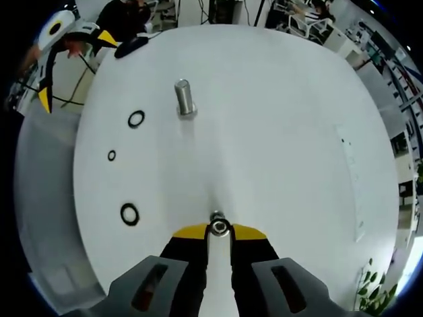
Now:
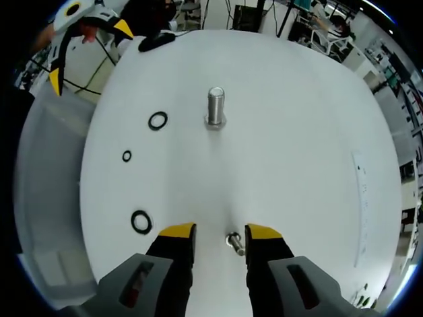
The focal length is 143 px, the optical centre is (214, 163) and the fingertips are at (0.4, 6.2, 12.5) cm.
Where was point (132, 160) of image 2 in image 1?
[116, 159]
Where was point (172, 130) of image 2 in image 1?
[149, 125]
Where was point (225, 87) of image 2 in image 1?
[197, 79]
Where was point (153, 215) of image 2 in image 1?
[139, 206]
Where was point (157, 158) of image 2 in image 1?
[138, 153]
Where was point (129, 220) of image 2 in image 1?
[119, 213]
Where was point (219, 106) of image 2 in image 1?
[187, 96]
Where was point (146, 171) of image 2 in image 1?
[129, 166]
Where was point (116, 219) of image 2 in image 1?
[108, 215]
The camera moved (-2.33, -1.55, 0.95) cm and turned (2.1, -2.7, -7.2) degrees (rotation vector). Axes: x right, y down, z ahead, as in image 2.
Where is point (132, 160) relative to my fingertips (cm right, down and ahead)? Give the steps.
In image 1: (116, 159)
Lens distortion: too large to triangulate
Depth ~ 19.0 cm
Right of the camera ~ -12.5 cm
Down from the camera ~ -0.3 cm
Offset = (right, down, depth) - fingertips = (-12.5, -0.3, 19.0) - (0.4, 6.2, 12.5) = (-12.9, -6.5, 6.5) cm
If I closed now, would that point be between the fingertips? no
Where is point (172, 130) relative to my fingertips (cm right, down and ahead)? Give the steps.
In image 1: (149, 125)
Lens distortion: too large to triangulate
Depth ~ 20.5 cm
Right of the camera ~ -6.5 cm
Down from the camera ~ -5.0 cm
Offset = (right, down, depth) - fingertips = (-6.5, -5.0, 20.5) - (0.4, 6.2, 12.5) = (-6.9, -11.2, 8.0) cm
If I closed now, would that point be between the fingertips? no
